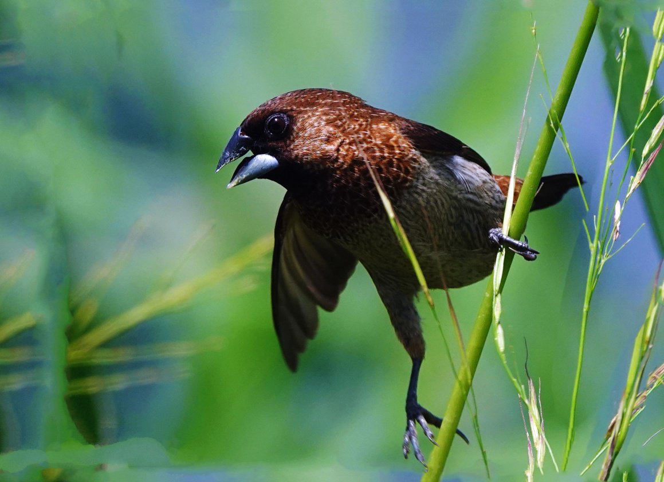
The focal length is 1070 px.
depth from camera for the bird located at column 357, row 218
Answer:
around 27.1 centimeters
